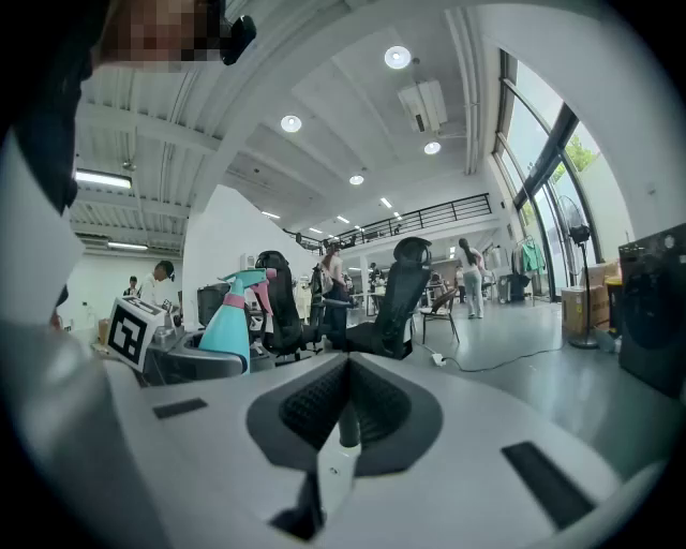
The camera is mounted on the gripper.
[request] which one is more distant the bottle @ (227, 321) or the spot at (206, 294)
[reply] My answer is the spot at (206, 294).
[request] Determine the distance from the spot at (266, 344) to the bottle @ (227, 321).
[reply] Roughly 1.33 metres.
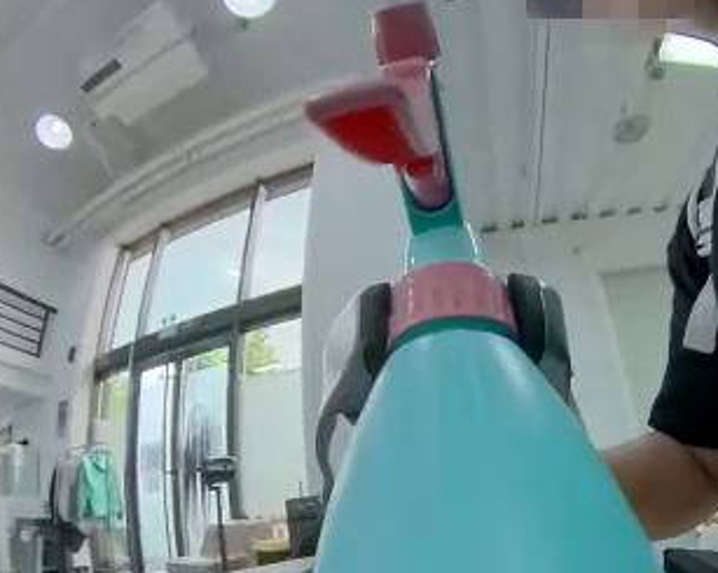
[request] which one is more distant the spot at (452, 87) or the spot at (349, 291)
[reply] My answer is the spot at (452, 87).
[request] Determine the distance from the spot at (670, 508) to the spot at (693, 375).
[reply] Roughly 0.13 metres.
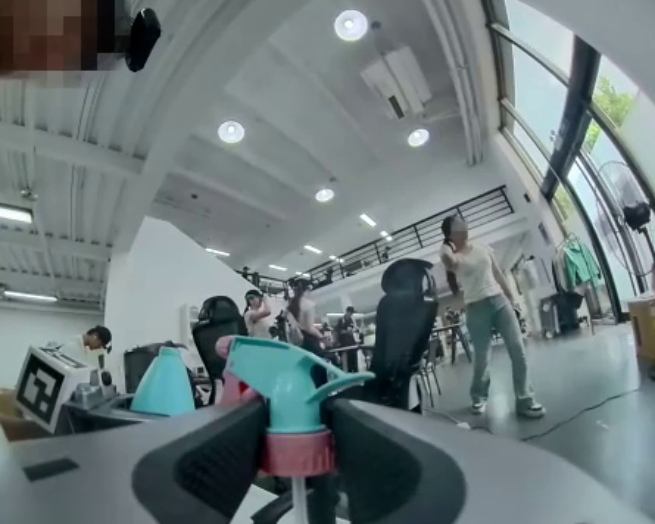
[request] which one is more distant the pink collar @ (298, 451) or the spot at (381, 331)
[reply] My answer is the spot at (381, 331).
[request] Determine the distance from the spot at (231, 439) to the spot at (393, 305).
[reply] Roughly 0.84 metres.
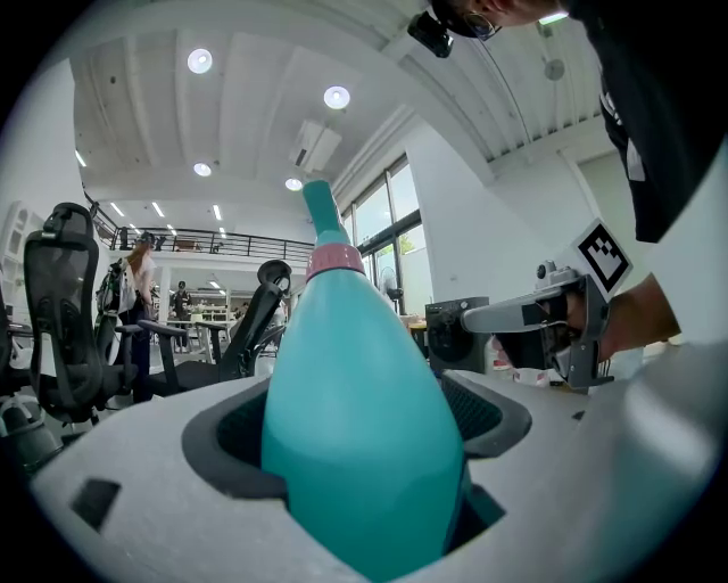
[request] which one is more distant the spot at (370, 343) or the teal plastic spray bottle @ (365, 433)
[reply] My answer is the spot at (370, 343).
[request] Determine the distance from the spot at (418, 377) to the teal plastic spray bottle @ (365, 433).
[reply] Roughly 0.03 metres.
